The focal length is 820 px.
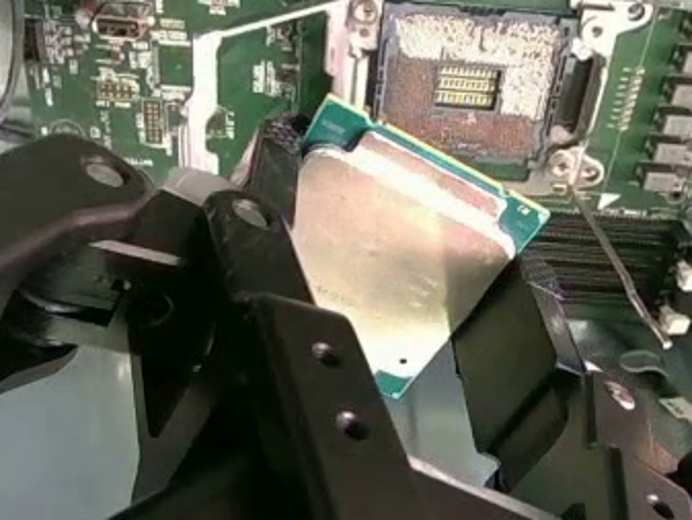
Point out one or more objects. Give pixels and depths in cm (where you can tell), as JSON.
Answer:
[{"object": "thin lever rod", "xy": [621, 272]}, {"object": "cpu", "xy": [413, 233], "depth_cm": 14.7}]

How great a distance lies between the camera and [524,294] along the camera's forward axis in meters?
0.142

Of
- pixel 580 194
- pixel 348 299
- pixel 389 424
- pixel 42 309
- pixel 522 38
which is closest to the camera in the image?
pixel 389 424

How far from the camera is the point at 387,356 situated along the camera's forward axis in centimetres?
16.3

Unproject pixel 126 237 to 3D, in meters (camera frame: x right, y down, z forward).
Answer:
(-0.029, -0.003, 0.109)

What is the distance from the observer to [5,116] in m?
0.277

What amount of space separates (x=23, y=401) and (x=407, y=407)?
124mm

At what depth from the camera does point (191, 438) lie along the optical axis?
10.0 cm

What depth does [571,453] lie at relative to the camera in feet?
0.361

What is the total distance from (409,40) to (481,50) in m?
0.023

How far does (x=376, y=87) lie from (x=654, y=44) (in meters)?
0.087

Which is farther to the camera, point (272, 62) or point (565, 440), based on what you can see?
point (272, 62)

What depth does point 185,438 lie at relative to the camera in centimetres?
10.1

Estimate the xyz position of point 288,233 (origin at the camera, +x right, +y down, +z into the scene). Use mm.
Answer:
(-8, -4, 116)

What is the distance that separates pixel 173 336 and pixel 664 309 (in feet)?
0.758

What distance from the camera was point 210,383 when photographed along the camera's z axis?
0.325 ft

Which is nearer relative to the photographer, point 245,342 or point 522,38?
point 245,342

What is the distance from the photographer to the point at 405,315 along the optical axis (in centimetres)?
15.7
